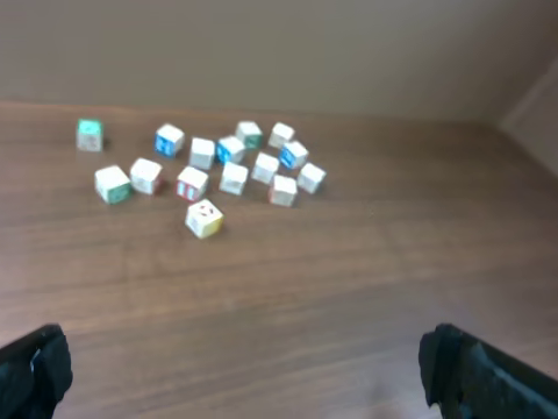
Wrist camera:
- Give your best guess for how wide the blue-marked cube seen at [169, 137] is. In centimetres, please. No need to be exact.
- Roughly 4 cm.
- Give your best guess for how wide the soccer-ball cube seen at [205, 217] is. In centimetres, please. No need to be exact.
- Roughly 4 cm.
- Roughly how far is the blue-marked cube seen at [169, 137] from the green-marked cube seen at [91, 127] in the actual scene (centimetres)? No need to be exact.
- About 10 cm, straight-line.
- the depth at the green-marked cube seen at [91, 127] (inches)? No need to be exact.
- Looks like 20 in.
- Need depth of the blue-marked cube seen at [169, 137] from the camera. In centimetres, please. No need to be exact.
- It's 53 cm away.
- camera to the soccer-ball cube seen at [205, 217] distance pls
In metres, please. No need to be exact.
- 0.45 m from the camera.
